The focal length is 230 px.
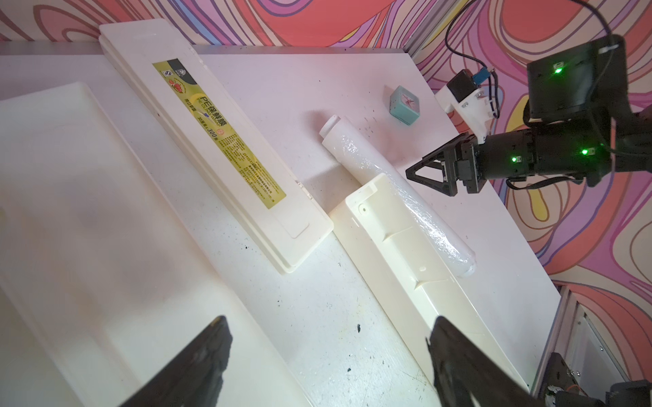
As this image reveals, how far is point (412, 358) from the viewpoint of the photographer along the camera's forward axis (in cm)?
31.3

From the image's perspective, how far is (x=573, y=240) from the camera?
0.537 m

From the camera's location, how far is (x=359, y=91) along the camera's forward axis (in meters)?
0.477

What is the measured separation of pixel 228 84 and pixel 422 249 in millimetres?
371

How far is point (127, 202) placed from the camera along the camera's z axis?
166 millimetres

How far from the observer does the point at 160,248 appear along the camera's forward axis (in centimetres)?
16.6

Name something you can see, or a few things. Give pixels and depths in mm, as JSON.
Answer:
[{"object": "yellow label", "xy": [225, 148], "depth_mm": 284}, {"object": "long open dispenser tray", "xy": [405, 253], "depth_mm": 355}, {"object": "small teal box", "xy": [405, 105], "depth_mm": 479}]

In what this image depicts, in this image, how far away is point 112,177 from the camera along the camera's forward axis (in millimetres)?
166

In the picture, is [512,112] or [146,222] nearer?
[146,222]

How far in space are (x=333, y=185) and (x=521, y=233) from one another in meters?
0.524

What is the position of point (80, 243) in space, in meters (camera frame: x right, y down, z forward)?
(-0.161, 0.026, 0.148)

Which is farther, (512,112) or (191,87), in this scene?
(512,112)

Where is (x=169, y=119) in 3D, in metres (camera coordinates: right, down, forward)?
(-0.188, -0.091, 0.272)

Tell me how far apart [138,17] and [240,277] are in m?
0.346

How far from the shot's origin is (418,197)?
1.129 feet

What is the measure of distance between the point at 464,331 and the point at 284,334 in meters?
0.270

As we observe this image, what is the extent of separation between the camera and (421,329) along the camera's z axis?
29.0 cm

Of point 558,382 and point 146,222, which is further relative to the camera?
point 558,382
